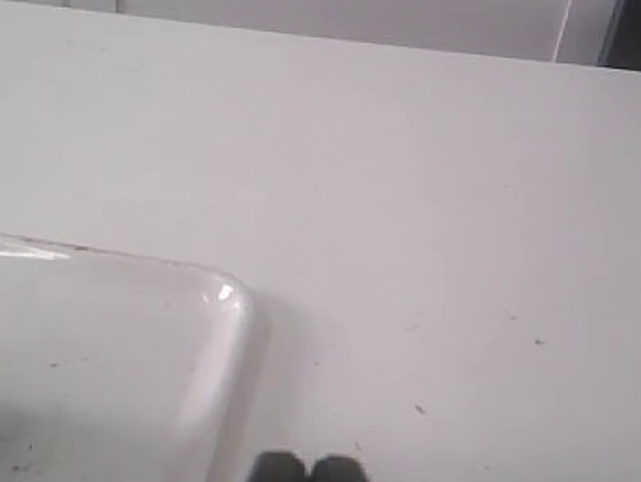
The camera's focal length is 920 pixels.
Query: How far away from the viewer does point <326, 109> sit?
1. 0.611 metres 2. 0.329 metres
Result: 1
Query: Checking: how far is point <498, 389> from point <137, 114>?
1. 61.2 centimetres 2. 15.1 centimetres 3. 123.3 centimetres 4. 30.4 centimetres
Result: 4
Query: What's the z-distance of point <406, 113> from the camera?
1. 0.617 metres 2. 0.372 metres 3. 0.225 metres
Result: 1
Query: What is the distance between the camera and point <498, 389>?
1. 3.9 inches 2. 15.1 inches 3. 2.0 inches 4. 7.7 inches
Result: 2
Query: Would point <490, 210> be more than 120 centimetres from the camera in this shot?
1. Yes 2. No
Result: 2
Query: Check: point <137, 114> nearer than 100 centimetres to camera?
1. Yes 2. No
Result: 1
